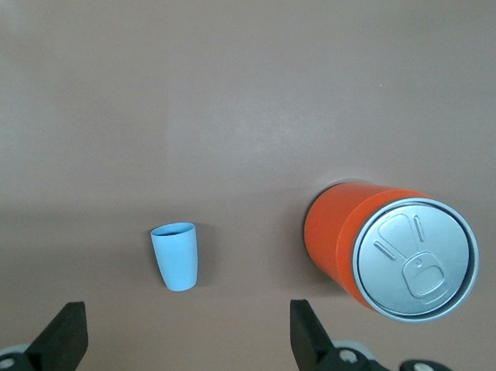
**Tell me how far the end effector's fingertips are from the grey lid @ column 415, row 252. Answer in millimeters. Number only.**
395

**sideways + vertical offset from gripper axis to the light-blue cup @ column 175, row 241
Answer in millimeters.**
left by 47, down by 91

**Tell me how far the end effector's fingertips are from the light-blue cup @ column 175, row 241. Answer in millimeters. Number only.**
421

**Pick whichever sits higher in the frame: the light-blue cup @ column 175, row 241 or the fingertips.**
the light-blue cup @ column 175, row 241

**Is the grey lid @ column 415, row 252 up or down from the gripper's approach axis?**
down

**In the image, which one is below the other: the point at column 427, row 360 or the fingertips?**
the point at column 427, row 360

